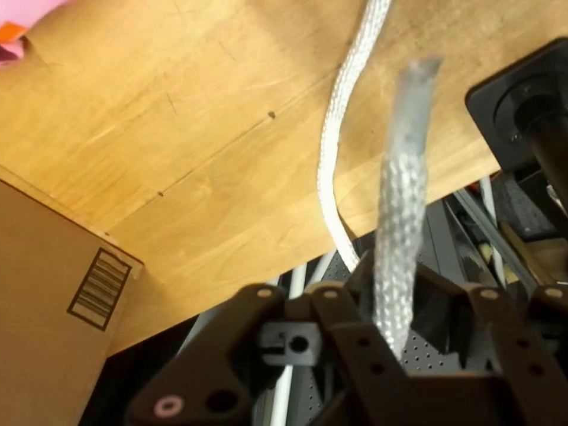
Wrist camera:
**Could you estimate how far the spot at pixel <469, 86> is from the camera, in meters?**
0.309

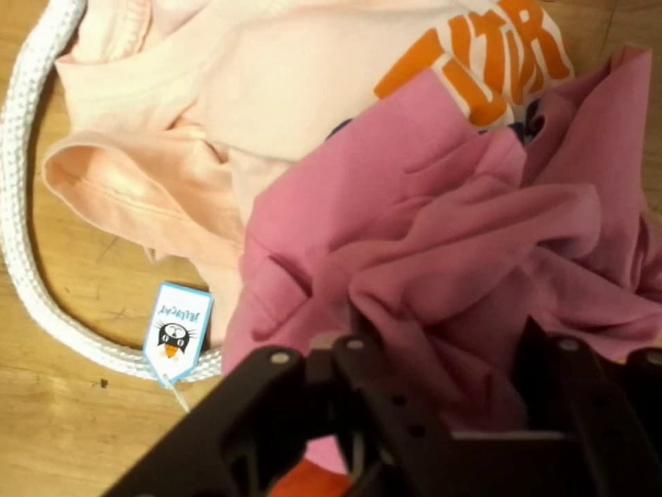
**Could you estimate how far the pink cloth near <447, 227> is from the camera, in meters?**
0.137

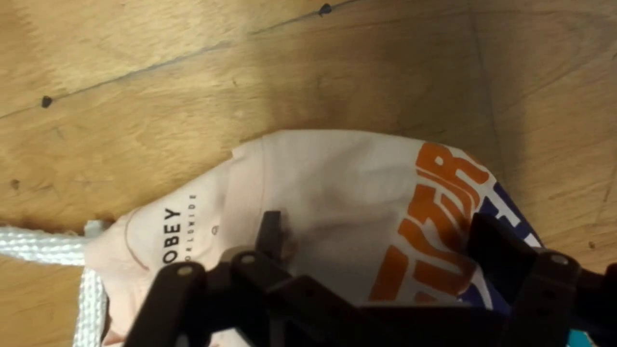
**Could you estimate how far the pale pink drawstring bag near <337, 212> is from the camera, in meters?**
0.154

